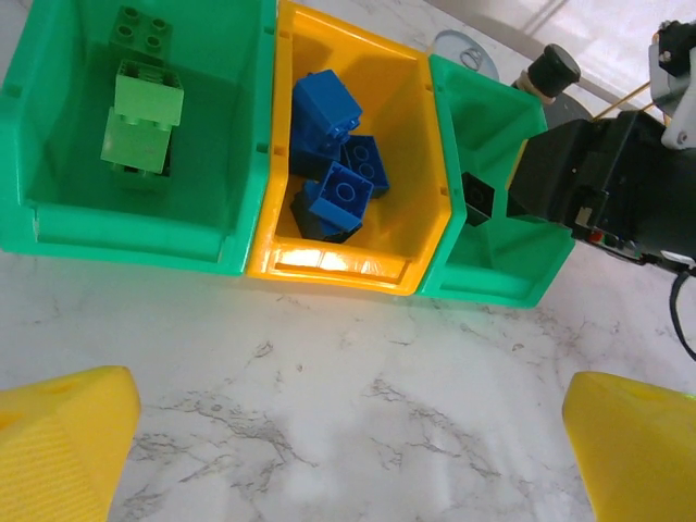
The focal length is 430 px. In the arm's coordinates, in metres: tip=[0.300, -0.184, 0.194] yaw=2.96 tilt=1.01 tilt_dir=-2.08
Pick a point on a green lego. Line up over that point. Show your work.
Green lego: at (141, 37)
Spot straight below the gripper: (206, 420)
Offset right in the picture ~ -0.079 m
Offset up in the picture ~ 0.222 m
Picture right, in the arm's axes = (cos(yaw), sin(yaw)) = (cos(2.96), sin(2.96)) = (-0.984, 0.181)
Picture up, in the arm's axes = (-sin(yaw), cos(yaw)) = (-0.181, -0.984)
Move = offset right * picture right + offset up * picture up = -0.079 * (-0.984, 0.181) + 0.222 * (-0.181, -0.984) = (0.038, -0.233) m
Goal = tip + move = (0.300, -0.184) + (0.038, -0.233) = (0.338, -0.417) m
Length of the move = sqrt(0.038**2 + (-0.233)**2) = 0.236 m
Lined up already (within 0.02 m)? 0.236 >= 0.02, so no
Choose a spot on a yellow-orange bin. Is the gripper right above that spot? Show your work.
Yellow-orange bin: at (385, 75)
Spot straight below the gripper: (206, 420)
Offset right in the picture ~ 0.090 m
Offset up in the picture ~ 0.254 m
Picture right, in the arm's axes = (cos(yaw), sin(yaw)) = (cos(2.96), sin(2.96)) = (-0.984, 0.181)
Picture up, in the arm's axes = (-sin(yaw), cos(yaw)) = (-0.181, -0.984)
Move = offset right * picture right + offset up * picture up = 0.090 * (-0.984, 0.181) + 0.254 * (-0.181, -0.984) = (-0.135, -0.234) m
Goal = tip + move = (0.300, -0.184) + (-0.135, -0.234) = (0.165, -0.418) m
Length of the move = sqrt((-0.135)**2 + (-0.234)**2) = 0.270 m
Lined up (within 0.02 m)? 0.270 >= 0.02, so no
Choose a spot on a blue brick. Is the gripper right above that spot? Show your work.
Blue brick: at (327, 113)
Spot straight below the gripper: (206, 420)
Offset right in the picture ~ 0.039 m
Offset up in the picture ~ 0.187 m
Picture right, in the arm's axes = (cos(yaw), sin(yaw)) = (cos(2.96), sin(2.96)) = (-0.984, 0.181)
Picture up, in the arm's axes = (-sin(yaw), cos(yaw)) = (-0.181, -0.984)
Move = offset right * picture right + offset up * picture up = 0.039 * (-0.984, 0.181) + 0.187 * (-0.181, -0.984) = (-0.072, -0.177) m
Goal = tip + move = (0.300, -0.184) + (-0.072, -0.177) = (0.228, -0.361) m
Length of the move = sqrt((-0.072)**2 + (-0.177)**2) = 0.191 m
Lined up (within 0.02 m)? 0.191 >= 0.02, so no
